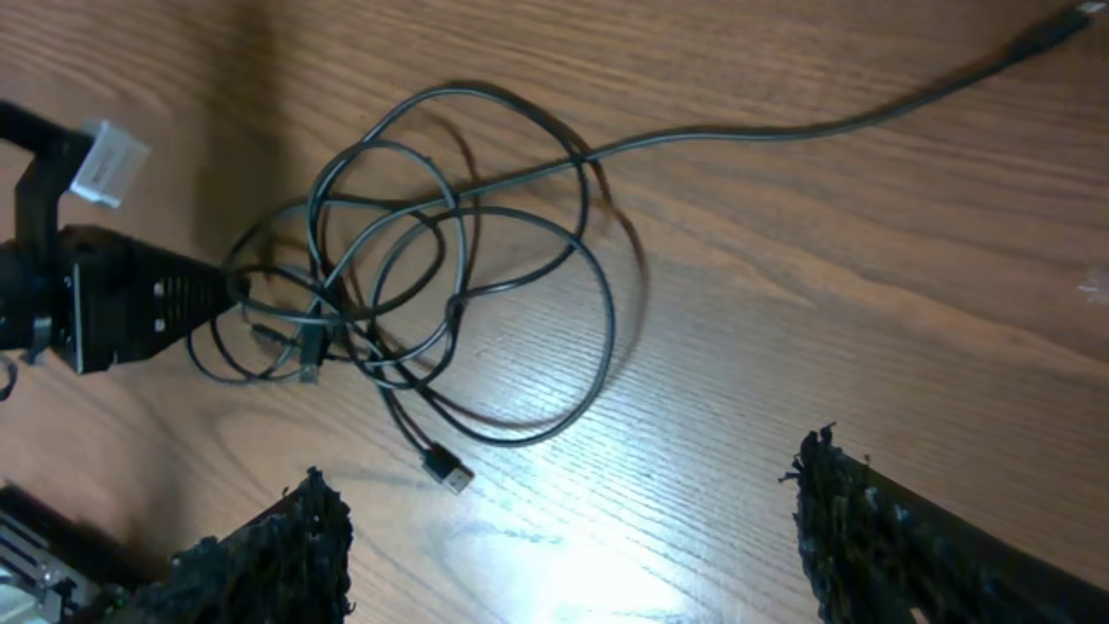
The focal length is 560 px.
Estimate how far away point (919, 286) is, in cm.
26.2
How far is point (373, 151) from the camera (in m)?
0.355
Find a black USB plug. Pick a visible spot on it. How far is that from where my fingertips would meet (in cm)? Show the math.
Where the fingertips would meet: at (547, 516), depth ~ 9.5 cm
Black USB plug: at (444, 467), depth ~ 36.2 cm
Ahead = object depth - fingertip depth = 36.2 - 9.5 = 26.7 cm
Right of the fingertips ~ -6.7 cm
Down from the fingertips ~ 6.7 cm
Total distance = sqrt(ahead**2 + right**2 + down**2) = sqrt(26.7**2 + (-6.7)**2 + 6.7**2) = 28.3 cm
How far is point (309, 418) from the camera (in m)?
0.399
